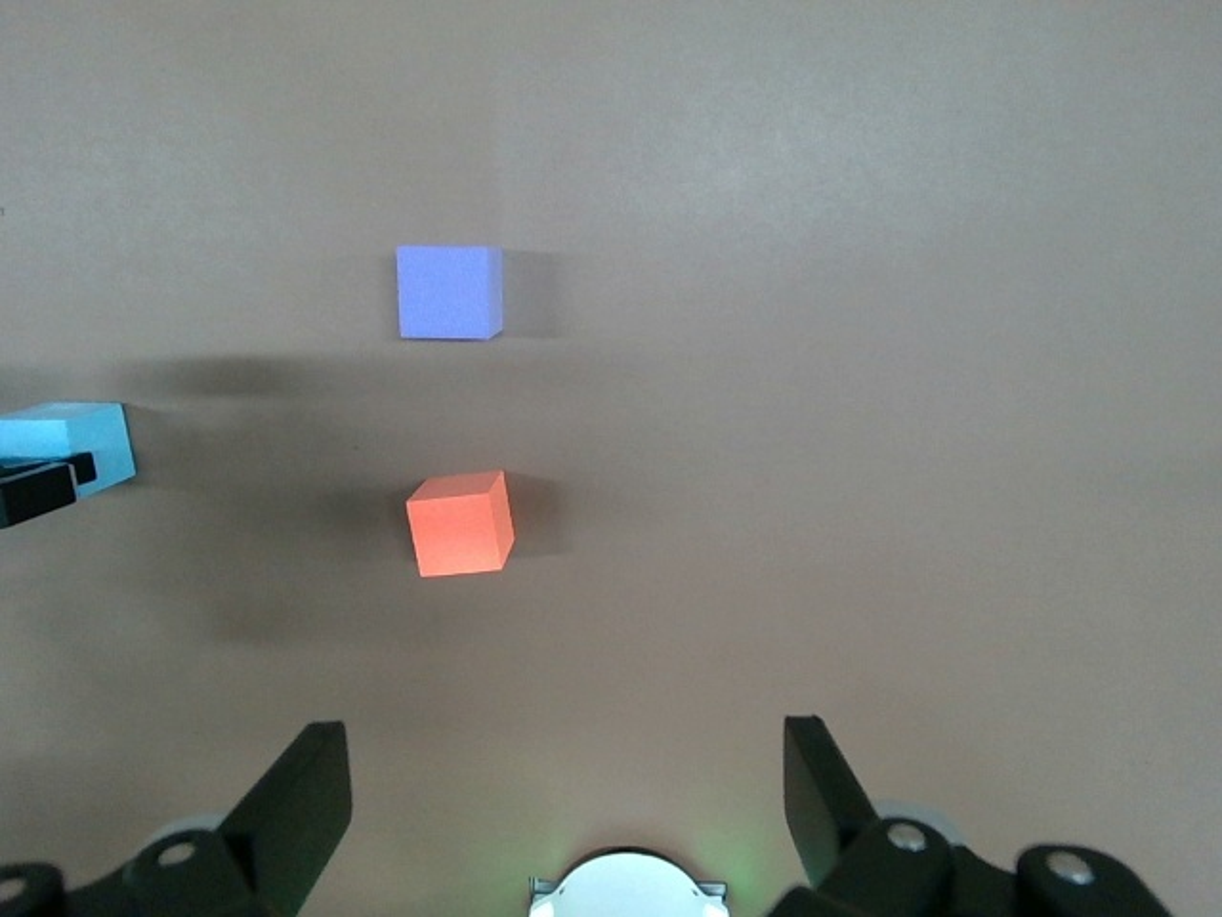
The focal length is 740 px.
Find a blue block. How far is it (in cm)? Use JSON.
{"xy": [79, 442], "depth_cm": 54.4}
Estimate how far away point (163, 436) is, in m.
0.60
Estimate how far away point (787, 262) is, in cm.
54.6
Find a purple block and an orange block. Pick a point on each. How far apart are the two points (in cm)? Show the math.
Purple block: at (449, 293), depth ≈ 50.4 cm
Orange block: at (461, 522), depth ≈ 55.1 cm
Gap across the image ≈ 16.0 cm
Depth gap = 55.1 - 50.4 = 4.7 cm
Distance = sqrt(gap across the image^2 + depth gap^2) = sqrt(16.0^2 + 4.7^2) = 16.7 cm
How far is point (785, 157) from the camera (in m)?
0.53
